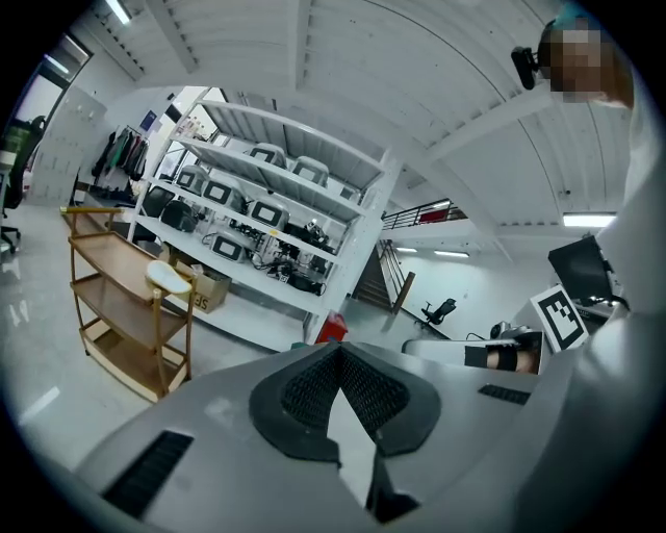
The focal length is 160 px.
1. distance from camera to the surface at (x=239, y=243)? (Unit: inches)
Maybe 47.4 inches.
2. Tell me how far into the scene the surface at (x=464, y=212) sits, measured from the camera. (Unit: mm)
2106 millimeters.
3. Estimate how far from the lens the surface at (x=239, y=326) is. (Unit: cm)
Estimated at 116.0 centimeters.
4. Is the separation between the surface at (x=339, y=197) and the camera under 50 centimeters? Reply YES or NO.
NO
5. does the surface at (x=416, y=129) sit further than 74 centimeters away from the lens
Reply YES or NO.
YES
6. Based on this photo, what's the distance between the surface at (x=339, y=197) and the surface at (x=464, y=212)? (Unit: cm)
It comes to 235.2 centimeters.
